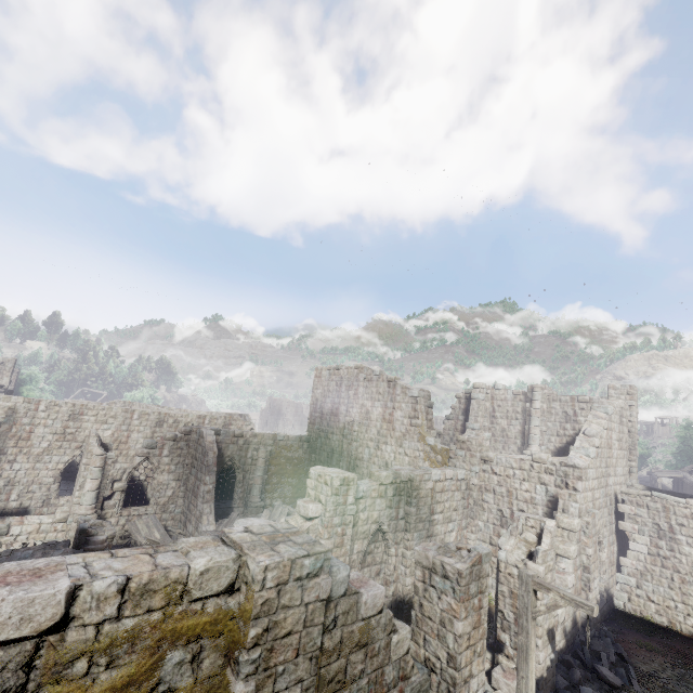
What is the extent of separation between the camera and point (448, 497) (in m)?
16.9

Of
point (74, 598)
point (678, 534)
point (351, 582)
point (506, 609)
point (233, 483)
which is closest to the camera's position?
point (74, 598)

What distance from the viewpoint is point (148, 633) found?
400cm

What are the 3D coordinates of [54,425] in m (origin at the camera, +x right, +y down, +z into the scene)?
(-17.69, 4.76, 21.00)

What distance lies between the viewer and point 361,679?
6.05m

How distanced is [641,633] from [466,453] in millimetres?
9962

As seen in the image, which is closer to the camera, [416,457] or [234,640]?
[234,640]

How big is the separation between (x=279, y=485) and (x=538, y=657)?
19.7 metres

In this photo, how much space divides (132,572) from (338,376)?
81.4 feet

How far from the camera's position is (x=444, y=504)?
653 inches

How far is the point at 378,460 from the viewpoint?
23641 millimetres

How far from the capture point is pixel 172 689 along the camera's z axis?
4.12 m

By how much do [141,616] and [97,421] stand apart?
23.1m

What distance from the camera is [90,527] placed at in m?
14.9

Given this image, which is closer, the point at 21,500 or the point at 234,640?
the point at 234,640

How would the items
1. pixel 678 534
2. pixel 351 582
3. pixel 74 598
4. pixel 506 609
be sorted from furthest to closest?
pixel 678 534, pixel 506 609, pixel 351 582, pixel 74 598

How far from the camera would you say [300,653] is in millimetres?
4902

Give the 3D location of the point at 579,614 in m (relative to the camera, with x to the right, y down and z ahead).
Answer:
(9.19, 10.56, 13.65)

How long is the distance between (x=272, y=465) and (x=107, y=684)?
23.5 meters

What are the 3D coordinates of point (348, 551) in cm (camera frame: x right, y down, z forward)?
(6, 713, 1205)

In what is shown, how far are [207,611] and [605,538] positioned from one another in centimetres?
2027

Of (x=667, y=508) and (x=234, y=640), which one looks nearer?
(x=234, y=640)

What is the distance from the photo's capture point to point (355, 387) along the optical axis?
26.3m
